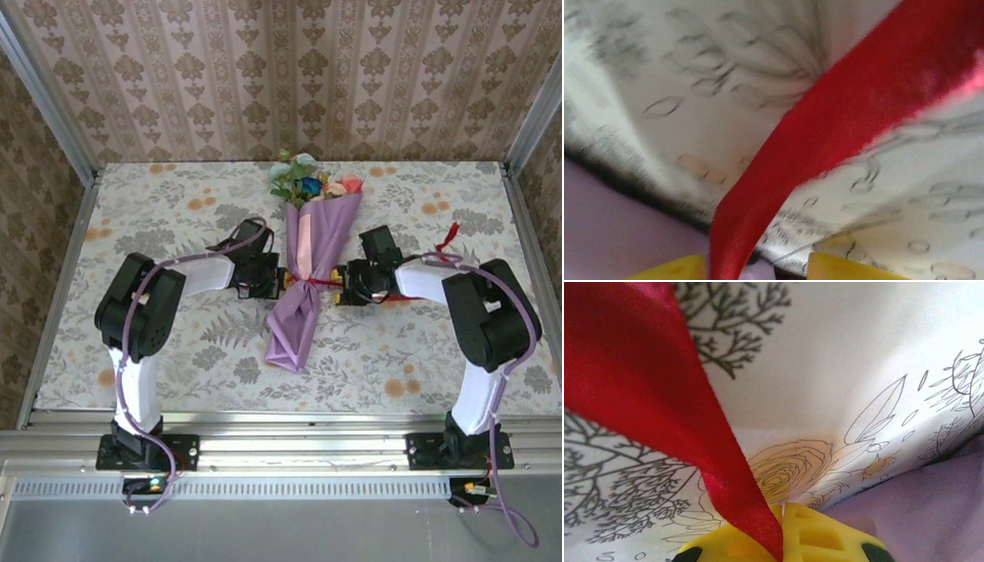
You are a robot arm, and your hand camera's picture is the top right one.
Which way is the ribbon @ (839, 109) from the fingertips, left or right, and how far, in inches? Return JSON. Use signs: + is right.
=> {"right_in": 0.4}
